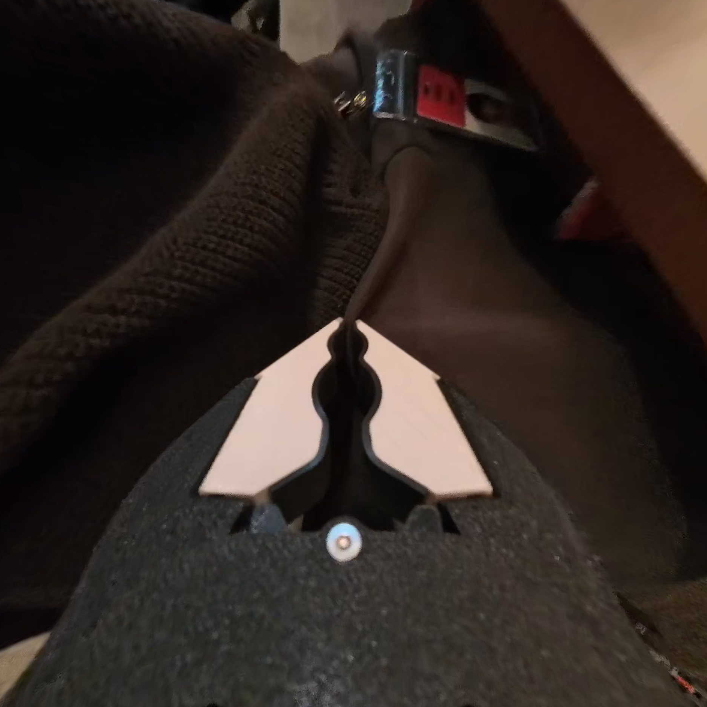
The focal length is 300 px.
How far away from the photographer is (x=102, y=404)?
0.379 feet

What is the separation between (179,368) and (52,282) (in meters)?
0.069

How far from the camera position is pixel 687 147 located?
87 millimetres

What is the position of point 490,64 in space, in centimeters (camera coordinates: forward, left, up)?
(16.9, -7.7, 16.3)

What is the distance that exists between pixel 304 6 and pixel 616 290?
0.994 meters

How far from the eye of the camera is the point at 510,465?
0.070 m

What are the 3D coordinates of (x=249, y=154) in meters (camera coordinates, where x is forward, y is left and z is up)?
(0.125, 0.044, 0.083)

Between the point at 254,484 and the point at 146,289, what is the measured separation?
84mm

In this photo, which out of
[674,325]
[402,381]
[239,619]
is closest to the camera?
[239,619]

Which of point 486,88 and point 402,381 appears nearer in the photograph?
point 402,381

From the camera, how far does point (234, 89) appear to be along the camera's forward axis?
146 millimetres

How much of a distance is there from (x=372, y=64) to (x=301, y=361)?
0.181 metres

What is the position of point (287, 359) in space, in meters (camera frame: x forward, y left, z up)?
(0.105, 0.023, -0.002)

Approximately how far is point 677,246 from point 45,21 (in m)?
0.224

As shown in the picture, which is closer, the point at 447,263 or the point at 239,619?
the point at 239,619

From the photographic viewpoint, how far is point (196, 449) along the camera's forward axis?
7.3 cm

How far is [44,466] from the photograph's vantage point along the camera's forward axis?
12.5cm

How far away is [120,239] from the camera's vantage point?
0.137 m

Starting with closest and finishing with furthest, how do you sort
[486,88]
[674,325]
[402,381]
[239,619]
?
[239,619] < [402,381] < [674,325] < [486,88]

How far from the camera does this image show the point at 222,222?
11.7cm

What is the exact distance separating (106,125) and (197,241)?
84mm

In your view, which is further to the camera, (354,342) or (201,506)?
(354,342)

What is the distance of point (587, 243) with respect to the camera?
0.143m
